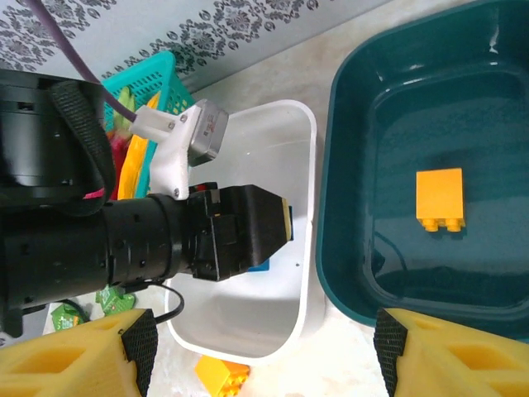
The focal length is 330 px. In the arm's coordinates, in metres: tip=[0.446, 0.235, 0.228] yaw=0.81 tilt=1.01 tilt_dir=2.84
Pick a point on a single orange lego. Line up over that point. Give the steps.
Single orange lego: at (440, 197)
Spot straight below the gripper: (421, 333)
Error right in the picture ≈ 0.038 m
Error up in the picture ≈ 0.095 m
Picture right, in the arm's axes = (cos(yaw), sin(yaw)) = (cos(0.81), sin(0.81)) = (0.689, 0.724)
Picture up, in the arm's axes = (-sin(yaw), cos(yaw)) = (-0.724, 0.689)
Move = error right × picture right + error up × picture up = 0.038 × (0.689, 0.724) + 0.095 × (-0.724, 0.689) = (-0.043, 0.093) m
Target = tip + move = (0.446, 0.235) + (-0.043, 0.093) = (0.403, 0.328) m
Distance to move = √((-0.043)² + 0.093²) = 0.102 m
Lined up already (within 0.02 m)? 0.102 ≥ 0.02, so no
